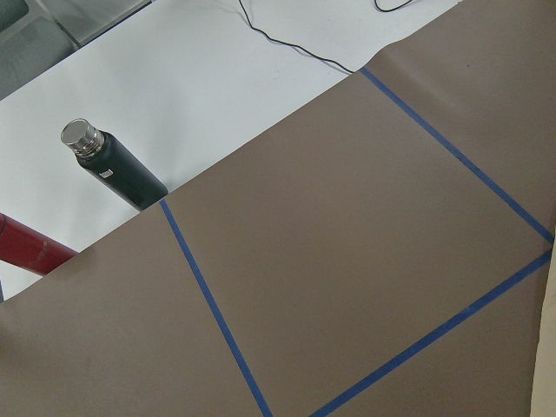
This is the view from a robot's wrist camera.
1. distance camera the spot at pixel (179, 33)
Reply in plain English.
Its depth is about 102.1cm.
2. distance camera the spot at pixel (337, 208)
Reply in plain English.
Its depth is about 58.0cm.
3. distance camera the spot at pixel (234, 81)
Reply in plain English.
Its depth is about 89.6cm.
